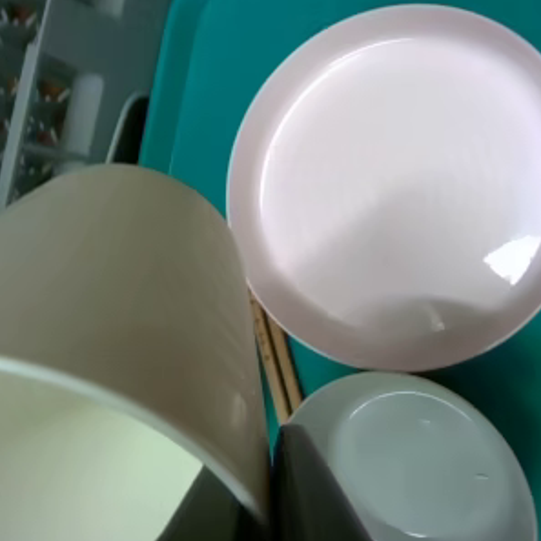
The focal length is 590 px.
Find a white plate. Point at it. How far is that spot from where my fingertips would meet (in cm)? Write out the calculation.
Where the fingertips would meet: at (263, 455), depth ≈ 9.5 cm
White plate: at (408, 161), depth ≈ 30.9 cm
Forward = object depth - fingertip depth = 30.9 - 9.5 = 21.4 cm
Right of the fingertips ≈ 7.6 cm
Down from the fingertips ≈ -7.5 cm
Straight-line distance = √(forward² + right² + down²) = √(21.4² + 7.6² + (-7.5)²) = 23.9 cm
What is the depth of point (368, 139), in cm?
32.0
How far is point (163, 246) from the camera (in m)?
0.101
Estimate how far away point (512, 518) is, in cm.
26.2
